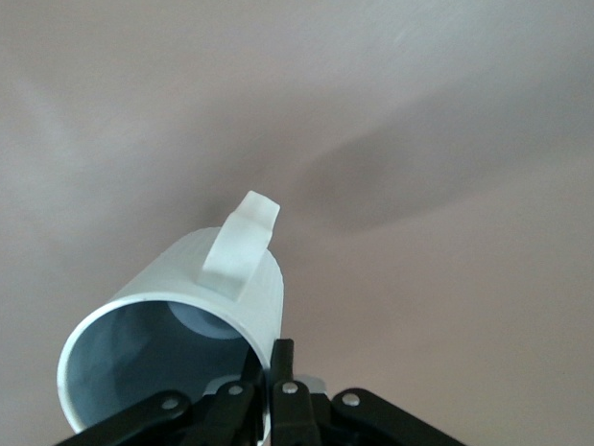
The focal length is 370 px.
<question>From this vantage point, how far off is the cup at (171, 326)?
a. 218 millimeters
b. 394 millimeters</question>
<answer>a</answer>
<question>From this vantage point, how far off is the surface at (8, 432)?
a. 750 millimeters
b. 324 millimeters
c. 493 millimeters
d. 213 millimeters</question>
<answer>c</answer>
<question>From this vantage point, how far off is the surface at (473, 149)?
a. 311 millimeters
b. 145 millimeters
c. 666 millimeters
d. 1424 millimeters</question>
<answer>a</answer>
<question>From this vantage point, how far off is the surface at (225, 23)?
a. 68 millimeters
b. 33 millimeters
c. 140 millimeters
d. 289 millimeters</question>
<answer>d</answer>
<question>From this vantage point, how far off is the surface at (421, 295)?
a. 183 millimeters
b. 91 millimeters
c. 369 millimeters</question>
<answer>c</answer>
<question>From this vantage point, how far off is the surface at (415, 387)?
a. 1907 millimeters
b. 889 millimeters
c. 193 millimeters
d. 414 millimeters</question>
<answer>d</answer>
